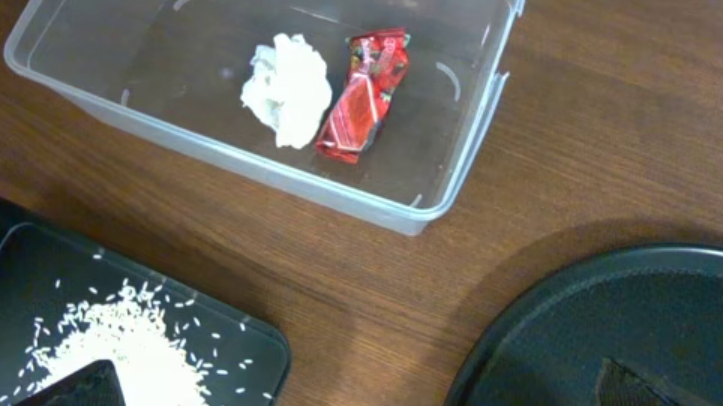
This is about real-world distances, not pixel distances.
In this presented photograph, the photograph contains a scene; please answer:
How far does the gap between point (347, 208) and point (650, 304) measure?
0.23 m

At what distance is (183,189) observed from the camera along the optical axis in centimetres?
39.8

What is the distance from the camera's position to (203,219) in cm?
38.9

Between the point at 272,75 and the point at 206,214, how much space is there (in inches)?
4.82

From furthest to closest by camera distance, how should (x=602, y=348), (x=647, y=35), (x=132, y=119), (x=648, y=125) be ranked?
(x=647, y=35)
(x=648, y=125)
(x=602, y=348)
(x=132, y=119)

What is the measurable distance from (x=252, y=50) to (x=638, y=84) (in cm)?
33.6

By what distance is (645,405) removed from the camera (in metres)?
0.08

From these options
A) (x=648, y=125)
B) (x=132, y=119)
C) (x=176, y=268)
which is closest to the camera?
(x=132, y=119)

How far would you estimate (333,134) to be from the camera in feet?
1.25

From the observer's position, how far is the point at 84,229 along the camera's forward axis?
1.278 feet

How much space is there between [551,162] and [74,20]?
0.38m

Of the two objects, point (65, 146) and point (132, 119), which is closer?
point (132, 119)

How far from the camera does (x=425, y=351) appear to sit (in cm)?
35.3

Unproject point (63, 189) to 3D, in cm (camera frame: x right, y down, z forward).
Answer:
(-24.7, -1.1, 40.1)

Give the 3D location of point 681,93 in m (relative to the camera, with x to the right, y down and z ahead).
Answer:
(0.272, -0.093, 0.412)

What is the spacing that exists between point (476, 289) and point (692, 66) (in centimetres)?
27.7

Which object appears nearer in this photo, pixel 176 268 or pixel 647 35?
pixel 176 268

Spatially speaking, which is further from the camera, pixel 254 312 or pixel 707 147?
pixel 707 147

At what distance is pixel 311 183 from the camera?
295mm

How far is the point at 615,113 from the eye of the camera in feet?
1.34

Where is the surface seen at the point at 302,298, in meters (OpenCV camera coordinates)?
(-0.045, 0.073, 0.367)

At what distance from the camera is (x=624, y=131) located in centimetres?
40.3

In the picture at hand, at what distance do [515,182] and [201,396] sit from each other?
0.29 metres
